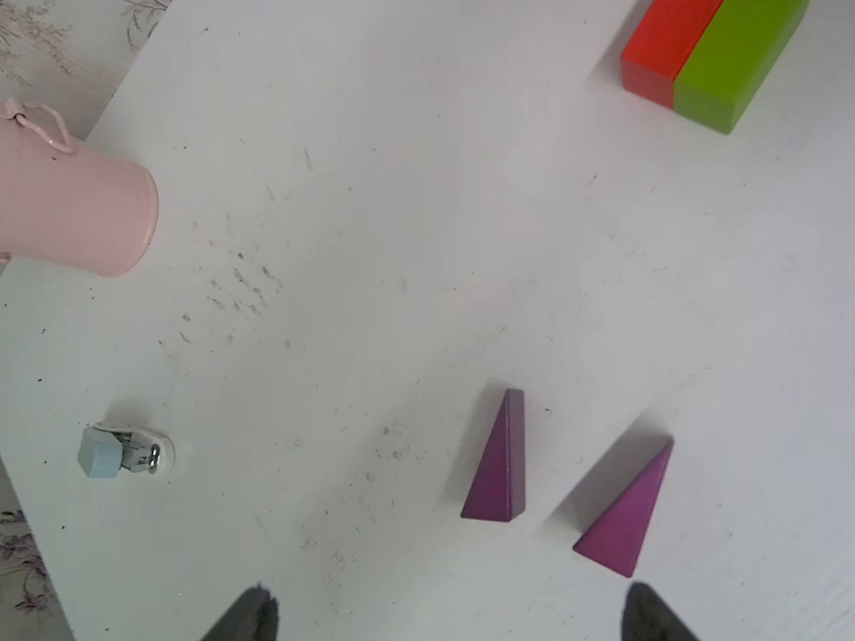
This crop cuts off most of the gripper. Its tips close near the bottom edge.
- gap fingertips the green brick: 26 cm
